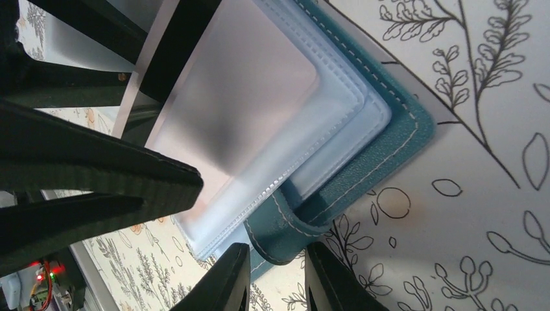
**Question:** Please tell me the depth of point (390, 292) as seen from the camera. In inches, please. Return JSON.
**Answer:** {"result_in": 3.2}

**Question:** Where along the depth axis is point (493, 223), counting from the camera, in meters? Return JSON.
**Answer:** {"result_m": 0.063}

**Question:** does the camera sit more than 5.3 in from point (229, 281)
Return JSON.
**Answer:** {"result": false}

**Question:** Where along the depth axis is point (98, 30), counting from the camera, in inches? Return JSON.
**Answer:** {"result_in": 3.6}

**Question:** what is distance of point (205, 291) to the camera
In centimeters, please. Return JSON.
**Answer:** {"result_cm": 6.1}

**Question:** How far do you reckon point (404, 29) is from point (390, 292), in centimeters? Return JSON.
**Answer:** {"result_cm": 7.3}

